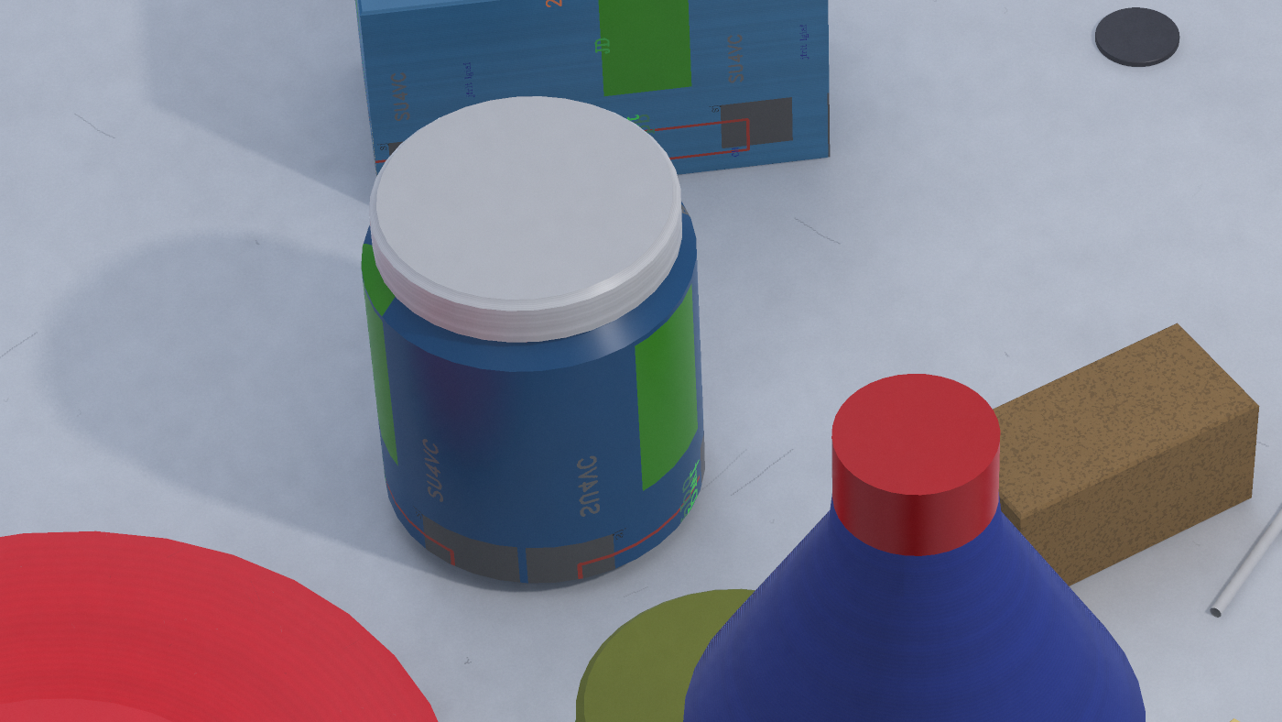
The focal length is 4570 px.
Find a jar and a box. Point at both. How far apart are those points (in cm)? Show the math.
Jar: pixel (535, 339), depth ≈ 114.4 cm
Box: pixel (1125, 453), depth ≈ 118.6 cm
Gap in the image plane ≈ 15.5 cm
Depth gap = 118.6 - 114.4 = 4.2 cm
Distance = √(gap in the image plane² + depth gap²) = √(15.5² + 4.2²) = 16.1 cm
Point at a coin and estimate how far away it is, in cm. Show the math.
Location: (1137, 37)
Edge pixels: (1095, 37), (1178, 37)
Apparent span = 1178 - 1095 = 83 px
Physical span ≈ 2.5 cm
Depth = focal length · physical span / apparent span = 4570 · 2.5 / 83 = 137.7 cm
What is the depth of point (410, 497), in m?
1.205
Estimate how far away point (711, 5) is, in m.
1.277
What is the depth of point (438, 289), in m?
1.142
